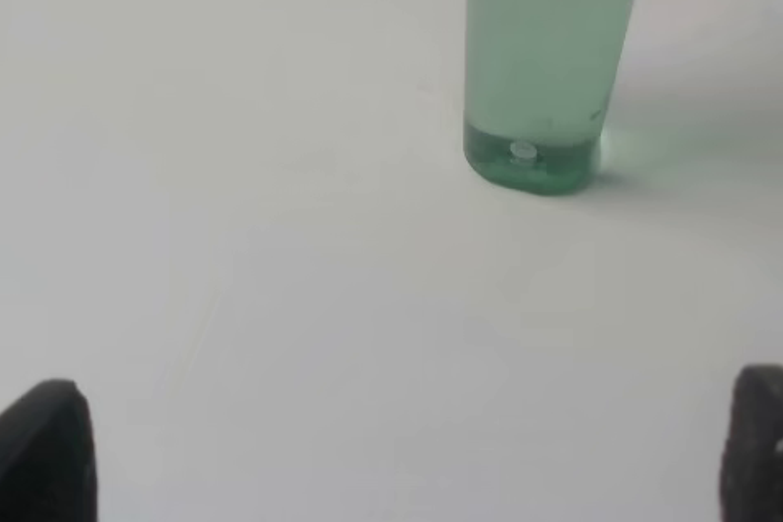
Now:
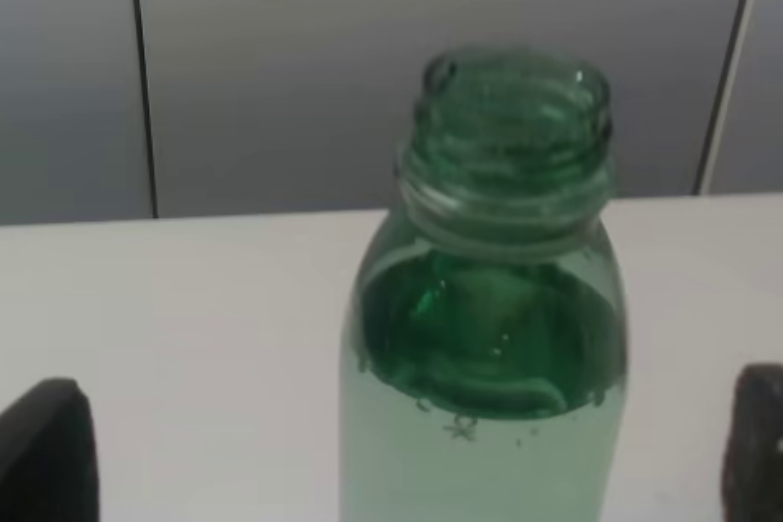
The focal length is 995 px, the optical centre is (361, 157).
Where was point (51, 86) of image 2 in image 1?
out of view
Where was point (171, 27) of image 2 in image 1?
out of view
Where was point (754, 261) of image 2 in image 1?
out of view
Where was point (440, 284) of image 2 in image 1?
out of view
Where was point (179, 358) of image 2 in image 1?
out of view
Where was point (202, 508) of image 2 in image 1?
[371, 35]
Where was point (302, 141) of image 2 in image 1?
out of view
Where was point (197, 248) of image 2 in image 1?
out of view
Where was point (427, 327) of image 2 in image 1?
out of view
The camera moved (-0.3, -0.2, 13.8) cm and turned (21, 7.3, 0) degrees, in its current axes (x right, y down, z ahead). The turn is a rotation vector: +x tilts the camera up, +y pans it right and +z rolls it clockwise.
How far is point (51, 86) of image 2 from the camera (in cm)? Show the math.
In image 1: out of view, so can't triangulate
Depth ≈ 60.0 cm
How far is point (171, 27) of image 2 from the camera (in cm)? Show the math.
In image 1: out of view, so can't triangulate
Depth ≈ 59.4 cm
